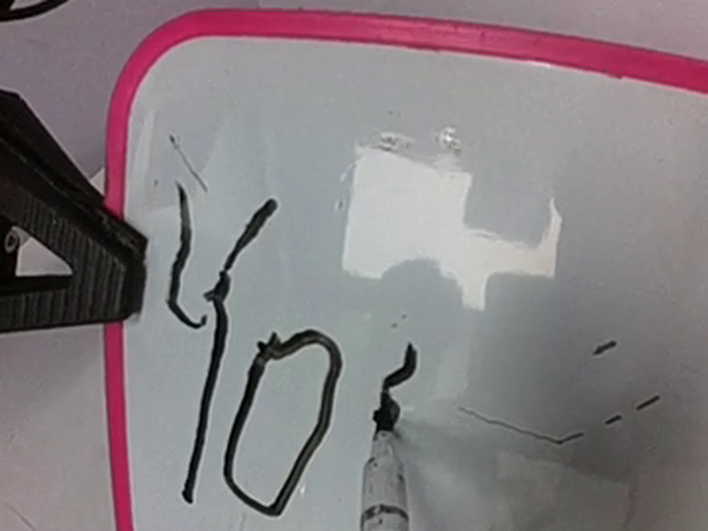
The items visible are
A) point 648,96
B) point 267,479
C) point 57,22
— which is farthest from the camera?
point 57,22

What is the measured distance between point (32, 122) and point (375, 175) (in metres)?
0.102

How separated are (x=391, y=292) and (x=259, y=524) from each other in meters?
0.070

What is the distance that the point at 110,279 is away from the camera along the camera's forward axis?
0.481ft

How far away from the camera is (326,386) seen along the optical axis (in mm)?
144

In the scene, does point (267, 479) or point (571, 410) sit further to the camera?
point (267, 479)

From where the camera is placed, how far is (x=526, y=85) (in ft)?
0.384

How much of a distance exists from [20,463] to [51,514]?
1.96 inches

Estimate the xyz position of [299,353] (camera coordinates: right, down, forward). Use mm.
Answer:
(-12, 19, 145)

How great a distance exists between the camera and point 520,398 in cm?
12.8

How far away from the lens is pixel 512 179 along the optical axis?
0.121m

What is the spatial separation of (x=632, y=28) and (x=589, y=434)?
1.439 feet

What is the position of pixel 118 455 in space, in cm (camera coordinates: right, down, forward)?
(-6.4, 5.0, 16.9)

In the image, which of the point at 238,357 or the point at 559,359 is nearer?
the point at 559,359

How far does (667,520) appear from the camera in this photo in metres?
0.120

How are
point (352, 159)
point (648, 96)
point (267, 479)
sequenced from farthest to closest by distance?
point (267, 479) → point (352, 159) → point (648, 96)

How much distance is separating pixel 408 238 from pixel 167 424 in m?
0.079

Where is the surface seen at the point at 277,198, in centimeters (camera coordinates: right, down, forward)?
(-1.6, -1.4, 14.0)

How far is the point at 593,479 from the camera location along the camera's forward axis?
125mm

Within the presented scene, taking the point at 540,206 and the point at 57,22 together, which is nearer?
the point at 540,206

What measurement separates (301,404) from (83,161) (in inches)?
20.79

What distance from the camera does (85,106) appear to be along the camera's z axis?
1.907 feet

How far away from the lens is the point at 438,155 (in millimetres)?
126
